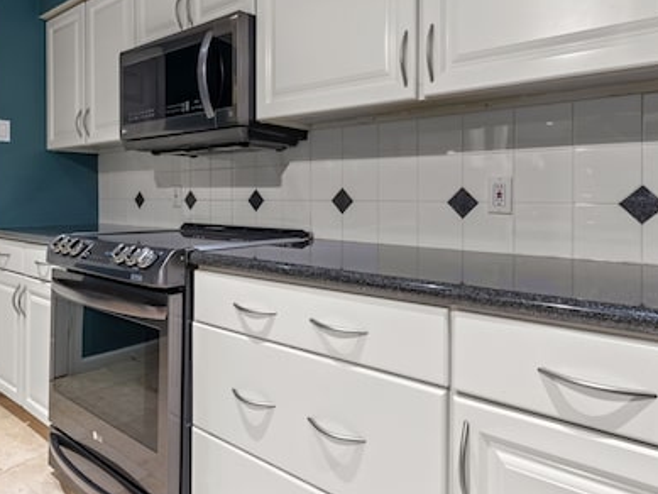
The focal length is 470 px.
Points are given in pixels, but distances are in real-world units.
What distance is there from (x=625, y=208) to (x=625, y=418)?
0.70 metres

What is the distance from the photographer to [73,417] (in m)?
1.73

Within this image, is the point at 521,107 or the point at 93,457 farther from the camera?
the point at 93,457

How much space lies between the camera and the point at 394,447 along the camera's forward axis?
106 centimetres

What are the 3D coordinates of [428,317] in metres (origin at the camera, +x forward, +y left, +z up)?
(0.99, -0.20, -0.14)

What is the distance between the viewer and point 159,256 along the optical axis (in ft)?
4.49

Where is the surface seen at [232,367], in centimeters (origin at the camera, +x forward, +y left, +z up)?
(134, 27, -33)

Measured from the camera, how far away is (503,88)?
47.7 inches

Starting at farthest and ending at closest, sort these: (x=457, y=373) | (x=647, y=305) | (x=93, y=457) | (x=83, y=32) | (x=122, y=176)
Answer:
(x=122, y=176) → (x=83, y=32) → (x=93, y=457) → (x=457, y=373) → (x=647, y=305)

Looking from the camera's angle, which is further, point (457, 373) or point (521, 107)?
point (521, 107)

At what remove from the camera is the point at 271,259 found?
4.12 feet

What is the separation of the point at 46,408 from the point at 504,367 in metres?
1.98

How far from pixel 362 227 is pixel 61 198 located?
6.65 ft

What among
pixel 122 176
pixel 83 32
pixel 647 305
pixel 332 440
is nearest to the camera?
pixel 647 305

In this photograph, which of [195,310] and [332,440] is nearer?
[332,440]

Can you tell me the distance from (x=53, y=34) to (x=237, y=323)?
2.29 meters

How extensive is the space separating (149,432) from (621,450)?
123 centimetres

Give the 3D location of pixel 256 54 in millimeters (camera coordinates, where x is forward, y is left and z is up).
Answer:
(1592, 256, 672)

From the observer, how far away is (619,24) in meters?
1.02

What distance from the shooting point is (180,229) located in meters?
2.34

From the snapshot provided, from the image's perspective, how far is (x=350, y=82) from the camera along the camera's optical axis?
141 centimetres

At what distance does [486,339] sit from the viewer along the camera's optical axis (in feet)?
3.04

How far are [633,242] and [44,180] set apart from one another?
2.87 metres
